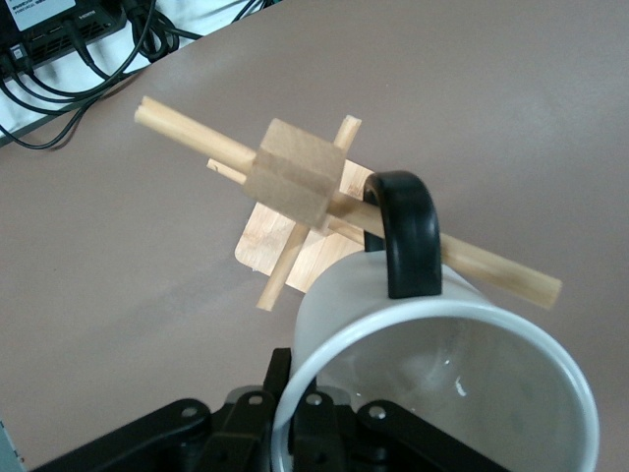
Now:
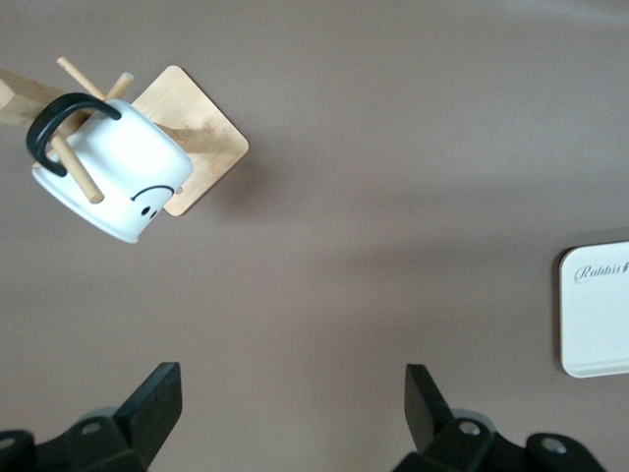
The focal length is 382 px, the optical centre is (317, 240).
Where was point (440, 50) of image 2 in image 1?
out of view
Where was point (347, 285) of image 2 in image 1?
[596, 313]
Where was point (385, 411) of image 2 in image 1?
out of view
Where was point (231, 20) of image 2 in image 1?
[333, 64]
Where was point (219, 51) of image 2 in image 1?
[333, 102]
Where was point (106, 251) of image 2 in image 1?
hidden
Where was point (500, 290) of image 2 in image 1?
out of view
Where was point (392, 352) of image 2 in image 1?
out of view
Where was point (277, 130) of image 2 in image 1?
[433, 160]
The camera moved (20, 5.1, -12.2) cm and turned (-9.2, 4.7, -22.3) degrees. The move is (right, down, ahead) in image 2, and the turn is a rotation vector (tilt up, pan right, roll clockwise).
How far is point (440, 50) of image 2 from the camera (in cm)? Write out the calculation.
Same point in image 1: out of view, so can't triangulate
Depth by eye ≈ 55.2 cm
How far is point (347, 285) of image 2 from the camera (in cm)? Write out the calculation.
Same point in image 1: (596, 313)
Lens distortion: small
With the camera's turn undone = (596, 313) rotated by (9.2, -4.7, 22.3) degrees = (510, 336)
Disparity in x = 510 − 347 = 163 px
Pixels from centre = 510 − 317 = 193 px
Depth = (focal length × move right − pixels from centre × move ahead) ÷ disparity = (382 × 20 − 193 × (-12.2)) ÷ 163 = (7640 − (-2354.6)) ÷ 163 = 9994.6 ÷ 163 = 61.3 cm
